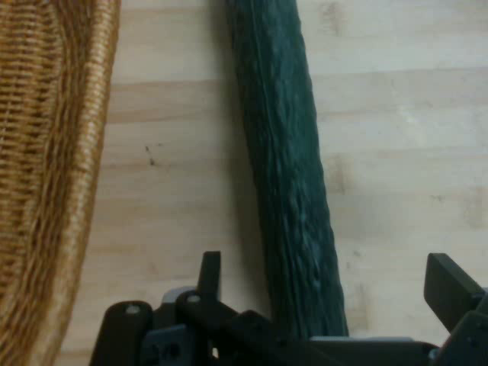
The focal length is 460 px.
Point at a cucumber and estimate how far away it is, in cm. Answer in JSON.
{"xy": [281, 152], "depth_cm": 22.1}
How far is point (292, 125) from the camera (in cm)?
22.4
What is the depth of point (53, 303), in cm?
16.4
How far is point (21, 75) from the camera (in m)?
0.258
